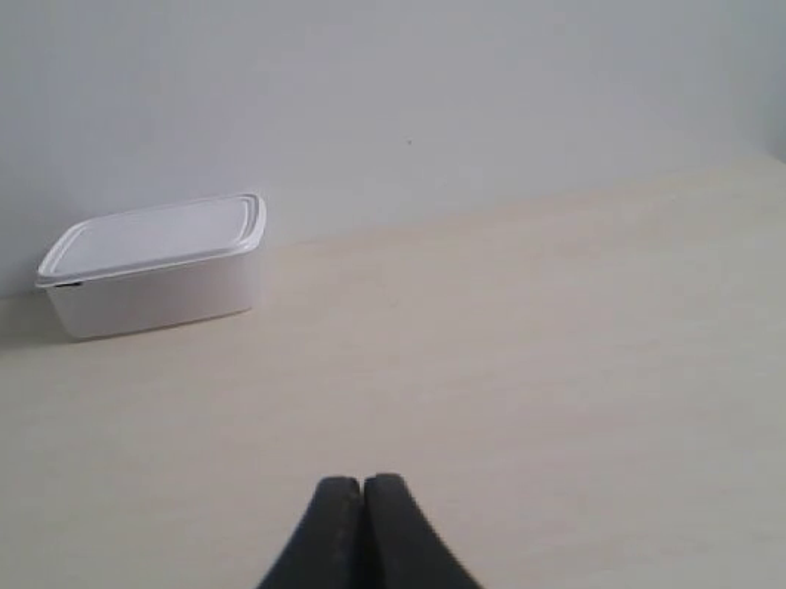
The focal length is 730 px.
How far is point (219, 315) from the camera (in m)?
0.610
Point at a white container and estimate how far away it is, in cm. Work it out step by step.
Pixel: (156, 267)
Endpoints: (39, 287), (257, 250)
Size in pixels = sqrt((257 - 39)^2 + (287 - 250)^2) = 221 px
Physical size: about 17.6 cm
Depth = focal length * physical size / size in pixels = 730 * 17.6 / 221 = 58.1 cm
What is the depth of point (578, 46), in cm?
63.0
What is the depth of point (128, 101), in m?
0.633
